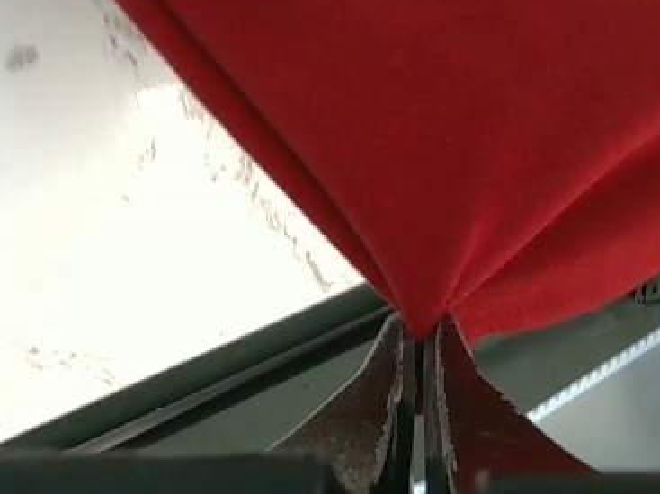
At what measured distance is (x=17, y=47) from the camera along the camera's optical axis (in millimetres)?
249

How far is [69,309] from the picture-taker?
290 millimetres

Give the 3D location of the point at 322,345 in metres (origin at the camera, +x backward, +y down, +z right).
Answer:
(-0.362, 0.050, -0.003)

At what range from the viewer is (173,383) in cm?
32.6

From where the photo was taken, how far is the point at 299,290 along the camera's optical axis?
0.343 meters

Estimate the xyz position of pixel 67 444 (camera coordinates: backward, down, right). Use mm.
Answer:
(-310, 82, -108)

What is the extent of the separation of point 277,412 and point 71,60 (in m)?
0.190

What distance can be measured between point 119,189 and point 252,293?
79 mm

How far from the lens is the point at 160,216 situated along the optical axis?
29.5 centimetres

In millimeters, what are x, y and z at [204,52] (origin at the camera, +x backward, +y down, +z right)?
(-197, -53, -34)

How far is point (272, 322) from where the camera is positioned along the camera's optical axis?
1.120ft

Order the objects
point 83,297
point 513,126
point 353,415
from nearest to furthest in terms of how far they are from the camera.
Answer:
1. point 353,415
2. point 513,126
3. point 83,297

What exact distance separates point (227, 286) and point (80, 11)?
12.6 cm

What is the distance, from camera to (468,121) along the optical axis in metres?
0.157

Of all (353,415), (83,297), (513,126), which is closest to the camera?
(353,415)

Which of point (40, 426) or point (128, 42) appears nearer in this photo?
point (128, 42)

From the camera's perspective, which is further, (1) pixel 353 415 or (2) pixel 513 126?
(2) pixel 513 126

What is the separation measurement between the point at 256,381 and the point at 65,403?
0.279ft

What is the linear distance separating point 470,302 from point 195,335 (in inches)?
7.87

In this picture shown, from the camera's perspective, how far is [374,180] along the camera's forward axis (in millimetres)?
148

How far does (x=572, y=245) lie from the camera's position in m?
0.158

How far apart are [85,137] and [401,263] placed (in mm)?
174
